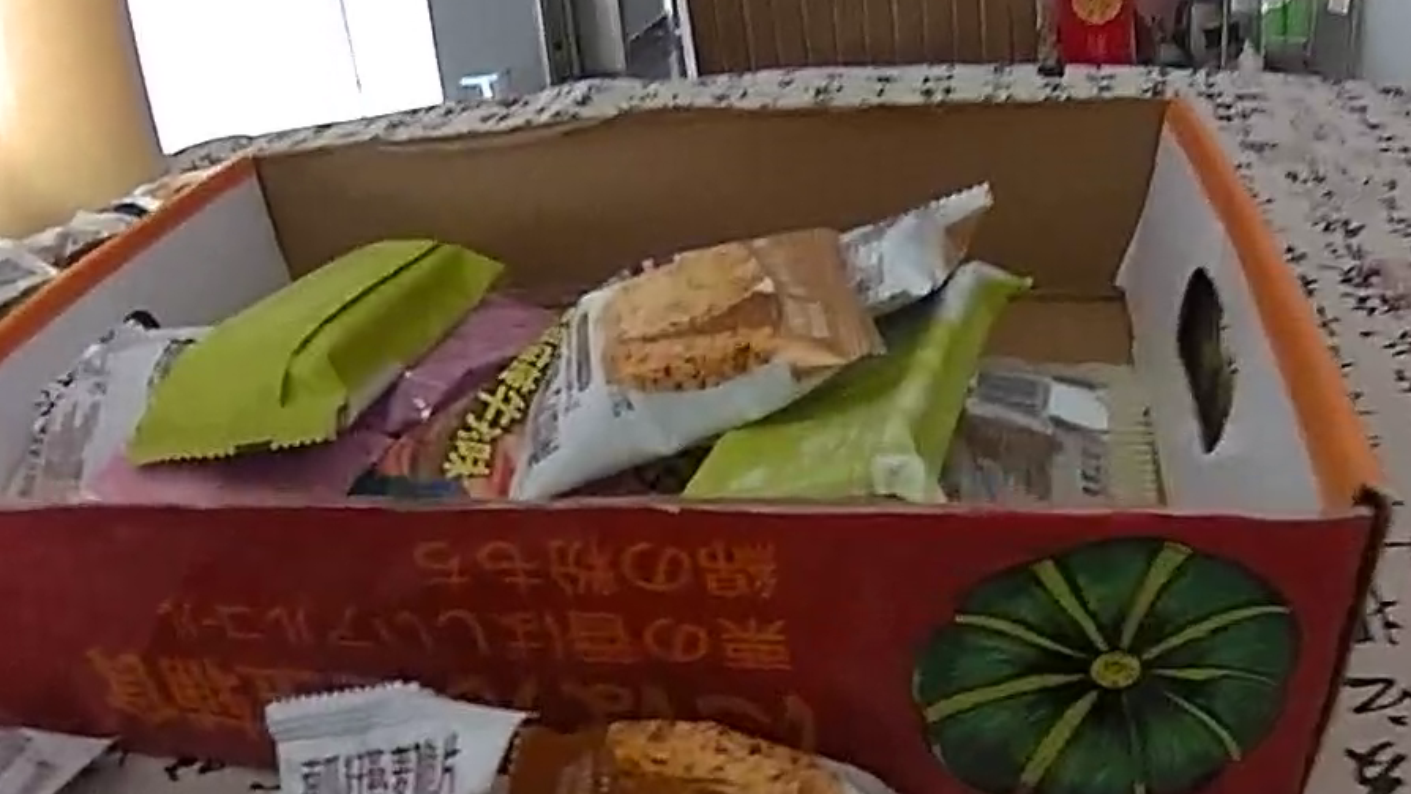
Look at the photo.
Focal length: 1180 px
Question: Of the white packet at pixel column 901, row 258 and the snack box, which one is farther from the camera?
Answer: The white packet

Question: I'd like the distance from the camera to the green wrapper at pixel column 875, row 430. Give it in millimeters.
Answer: 199 millimetres

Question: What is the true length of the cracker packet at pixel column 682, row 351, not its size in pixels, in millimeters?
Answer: 71 millimetres

